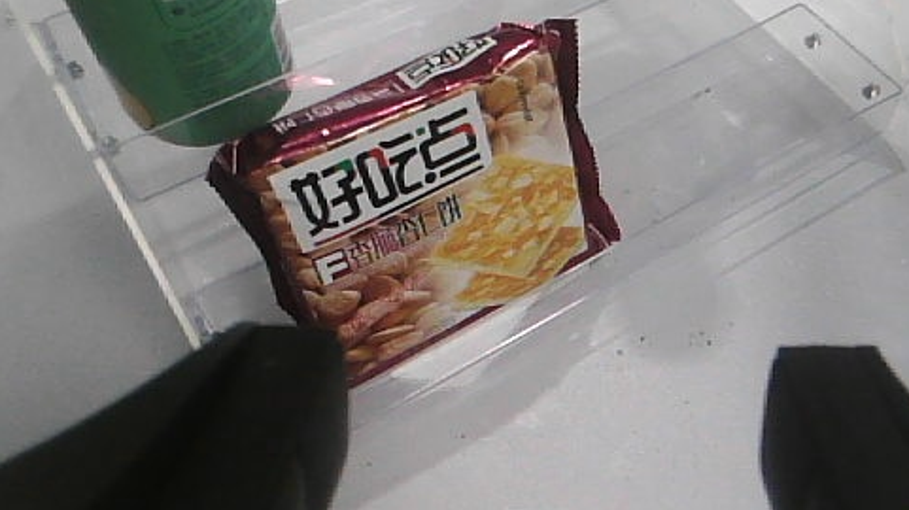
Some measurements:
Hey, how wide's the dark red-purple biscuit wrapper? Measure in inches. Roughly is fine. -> About 5 inches.
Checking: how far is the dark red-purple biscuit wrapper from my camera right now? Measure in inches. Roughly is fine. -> About 14 inches.
